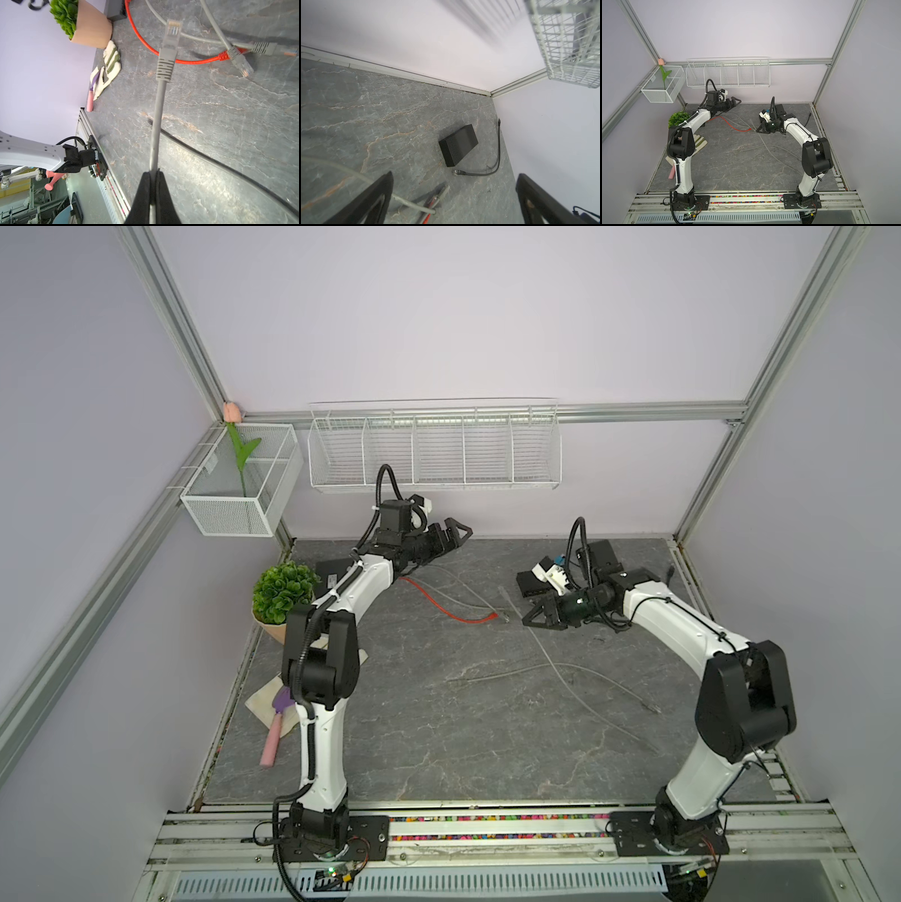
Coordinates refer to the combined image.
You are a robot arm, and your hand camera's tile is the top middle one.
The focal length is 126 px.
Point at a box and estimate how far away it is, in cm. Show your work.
Location: (458, 145)
Edges: (452, 133), (465, 155)
Size in pixels = √((465 - 452)² + (155 - 133)²) = 26 px
Physical size ≈ 7.3 cm
Depth = focal length · physical size / size in pixels = 126 · 7.3 / 26 = 35.4 cm
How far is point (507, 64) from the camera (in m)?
0.467
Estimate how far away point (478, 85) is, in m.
0.579
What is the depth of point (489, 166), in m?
0.482
